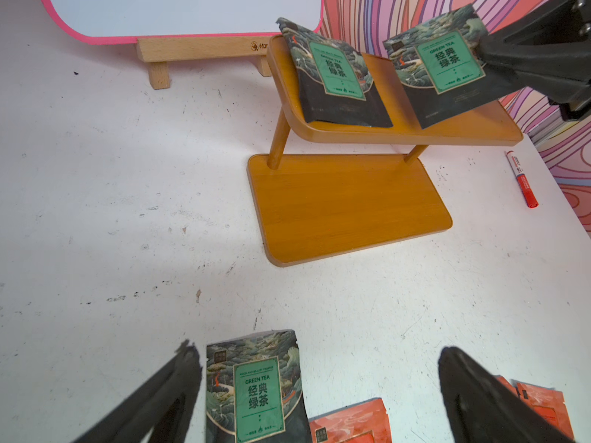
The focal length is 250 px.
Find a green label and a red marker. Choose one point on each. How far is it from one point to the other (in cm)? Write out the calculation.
Green label: pixel (453, 67), depth ≈ 19.9 cm
Red marker: pixel (532, 203), depth ≈ 51.6 cm
Gap across the image ≈ 34.5 cm
Depth gap = 51.6 − 19.9 = 31.7 cm
Distance = √(gap across the image² + depth gap²) = √(34.5² + 31.7²) = 46.9 cm
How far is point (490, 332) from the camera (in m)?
0.328
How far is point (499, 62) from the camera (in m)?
0.193
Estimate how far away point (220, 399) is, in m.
0.196
